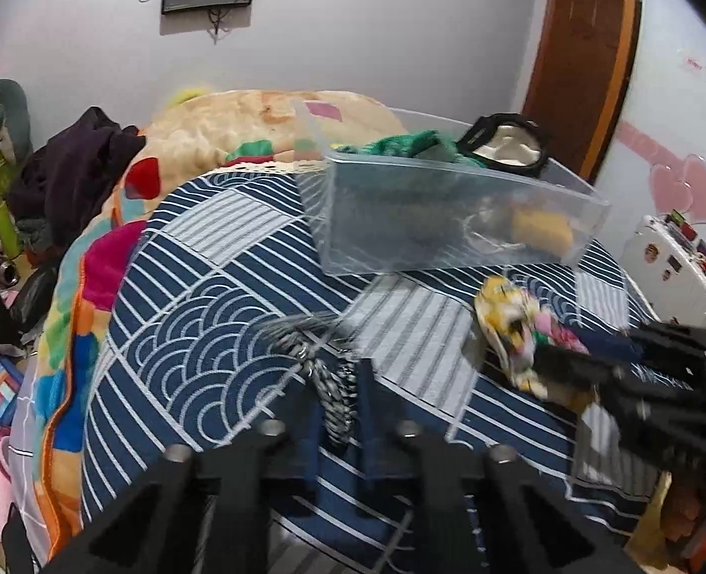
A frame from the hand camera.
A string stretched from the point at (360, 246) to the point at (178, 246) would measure 11.6 cm.
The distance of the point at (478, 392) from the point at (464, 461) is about 7.5 cm.
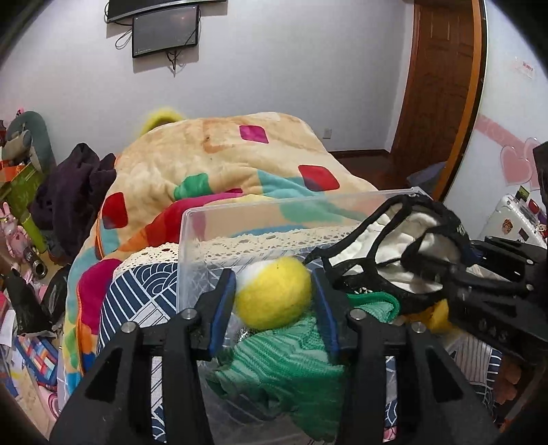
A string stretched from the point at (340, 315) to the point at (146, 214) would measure 47.8 cm.
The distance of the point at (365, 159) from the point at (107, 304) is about 217.6 cm.
